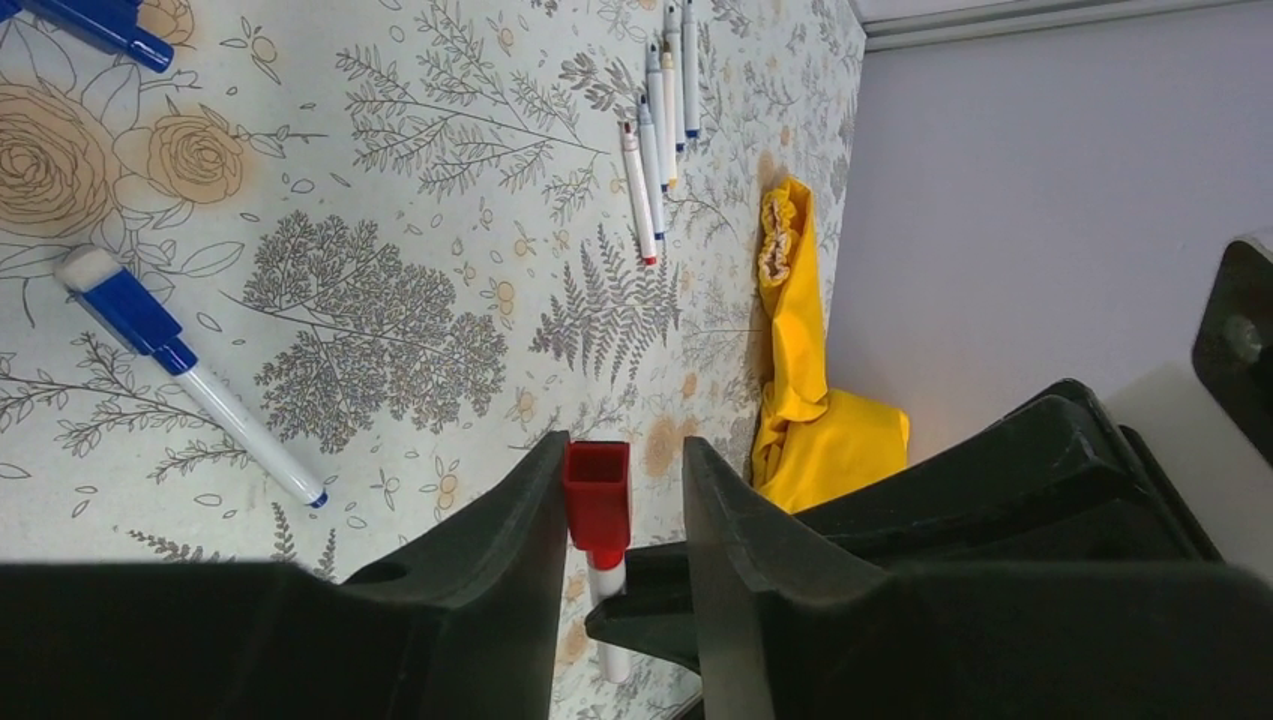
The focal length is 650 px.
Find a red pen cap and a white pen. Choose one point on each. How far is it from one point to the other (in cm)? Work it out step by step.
Red pen cap: pixel (598, 516), depth ≈ 13.2 cm
White pen: pixel (638, 194), depth ≈ 39.4 cm
Offset in the image plane ≈ 13.7 cm
Depth offset = 39.4 − 13.2 = 26.2 cm
Distance = √(offset in the image plane² + depth offset²) = √(13.7² + 26.2²) = 29.6 cm
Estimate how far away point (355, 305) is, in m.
0.25
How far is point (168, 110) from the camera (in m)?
0.19
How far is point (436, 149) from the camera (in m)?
0.27
